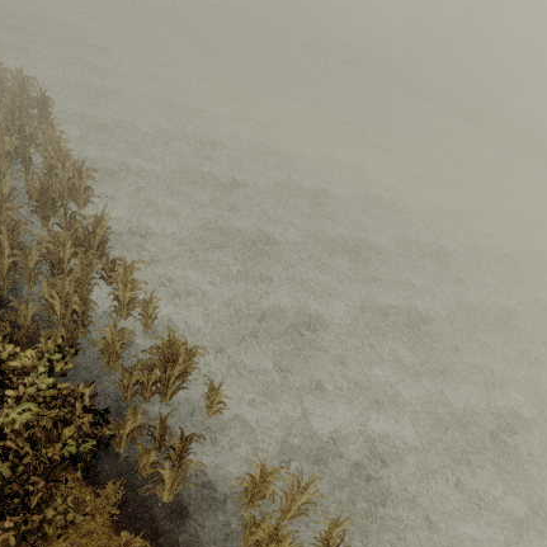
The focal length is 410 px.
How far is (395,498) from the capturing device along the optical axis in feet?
29.9

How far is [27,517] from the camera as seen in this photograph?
5.74m

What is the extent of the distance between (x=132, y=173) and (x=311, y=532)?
16.4 meters

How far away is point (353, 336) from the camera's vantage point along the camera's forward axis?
1373 centimetres

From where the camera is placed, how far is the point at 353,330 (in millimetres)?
14012

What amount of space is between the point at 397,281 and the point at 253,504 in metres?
12.1

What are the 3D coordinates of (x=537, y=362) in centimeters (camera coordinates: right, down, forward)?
(1074, 361, 1525)

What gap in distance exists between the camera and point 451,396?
12468mm

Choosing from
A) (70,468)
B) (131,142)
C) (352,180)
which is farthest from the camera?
(352,180)

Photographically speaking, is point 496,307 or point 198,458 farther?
point 496,307

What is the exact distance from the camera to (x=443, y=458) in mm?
10391

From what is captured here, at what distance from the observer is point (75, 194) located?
1544 cm

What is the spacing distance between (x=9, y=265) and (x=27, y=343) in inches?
119

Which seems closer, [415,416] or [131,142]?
[415,416]

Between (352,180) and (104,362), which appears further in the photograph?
(352,180)

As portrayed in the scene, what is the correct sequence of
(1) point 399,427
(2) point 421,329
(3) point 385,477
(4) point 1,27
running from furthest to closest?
1. (4) point 1,27
2. (2) point 421,329
3. (1) point 399,427
4. (3) point 385,477

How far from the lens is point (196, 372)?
10.9 metres

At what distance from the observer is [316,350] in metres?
12.7

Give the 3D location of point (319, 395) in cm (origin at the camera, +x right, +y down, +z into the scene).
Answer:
(134, 353, 1126)
